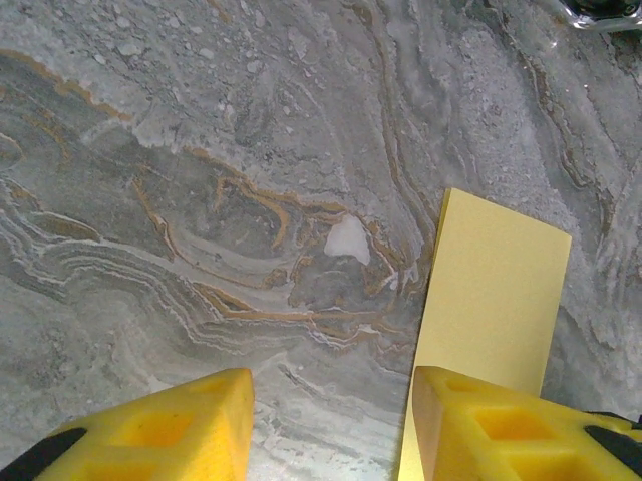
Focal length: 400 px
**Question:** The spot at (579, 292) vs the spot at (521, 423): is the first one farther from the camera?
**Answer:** Yes.

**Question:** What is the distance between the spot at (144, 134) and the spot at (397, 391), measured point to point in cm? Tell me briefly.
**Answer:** The spot at (397, 391) lies at a distance from the spot at (144, 134) of about 14.0 cm.

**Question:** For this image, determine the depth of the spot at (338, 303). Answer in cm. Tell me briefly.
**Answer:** In camera coordinates, the spot at (338, 303) has a depth of 15.4 cm.

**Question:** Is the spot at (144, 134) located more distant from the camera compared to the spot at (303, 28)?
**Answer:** No.

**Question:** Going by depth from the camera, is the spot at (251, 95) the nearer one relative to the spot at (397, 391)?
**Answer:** Yes.

